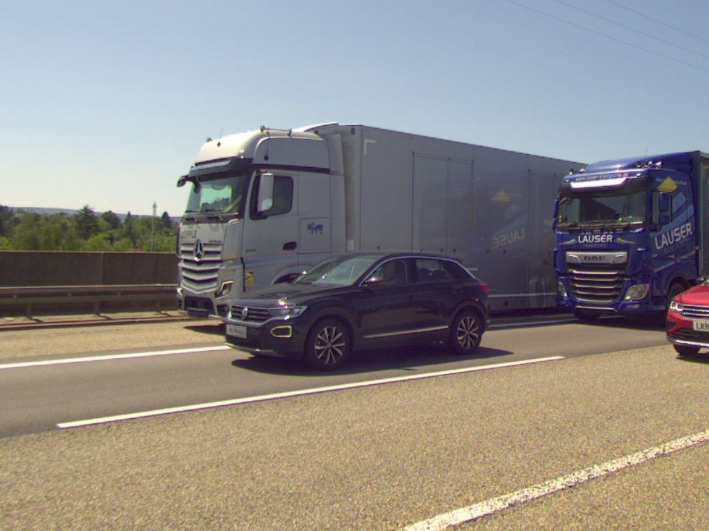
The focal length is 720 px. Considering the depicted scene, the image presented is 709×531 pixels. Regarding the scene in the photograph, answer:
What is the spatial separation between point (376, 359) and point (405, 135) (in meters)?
6.72

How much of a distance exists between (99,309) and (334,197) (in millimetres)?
6023

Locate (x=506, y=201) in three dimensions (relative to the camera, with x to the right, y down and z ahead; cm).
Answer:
(375, -151, 1749)

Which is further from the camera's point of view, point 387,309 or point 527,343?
point 527,343

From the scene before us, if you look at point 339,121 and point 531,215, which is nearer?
point 339,121

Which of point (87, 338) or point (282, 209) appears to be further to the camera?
point (282, 209)

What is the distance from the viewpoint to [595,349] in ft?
37.0

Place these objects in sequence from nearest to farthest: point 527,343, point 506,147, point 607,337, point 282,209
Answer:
point 527,343
point 607,337
point 282,209
point 506,147

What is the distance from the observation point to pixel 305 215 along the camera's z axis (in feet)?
45.4

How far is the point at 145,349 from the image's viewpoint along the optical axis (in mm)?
11268

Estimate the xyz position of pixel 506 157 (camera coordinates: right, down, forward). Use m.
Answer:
(3.75, -2.57, 17.46)

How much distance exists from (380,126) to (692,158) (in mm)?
7375

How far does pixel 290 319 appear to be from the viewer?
9.00 metres

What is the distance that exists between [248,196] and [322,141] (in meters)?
1.87

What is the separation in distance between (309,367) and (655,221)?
9.31 meters

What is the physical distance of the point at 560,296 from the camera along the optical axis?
16610 mm

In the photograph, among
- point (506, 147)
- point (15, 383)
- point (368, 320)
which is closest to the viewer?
point (15, 383)

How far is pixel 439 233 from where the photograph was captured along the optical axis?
52.9 feet

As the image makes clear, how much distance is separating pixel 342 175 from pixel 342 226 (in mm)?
989

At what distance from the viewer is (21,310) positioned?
15.2m

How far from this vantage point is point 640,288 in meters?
15.1

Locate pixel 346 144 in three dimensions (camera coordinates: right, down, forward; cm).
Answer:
(-14, -235, 1445)

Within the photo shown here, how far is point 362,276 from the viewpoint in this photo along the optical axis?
32.0 ft
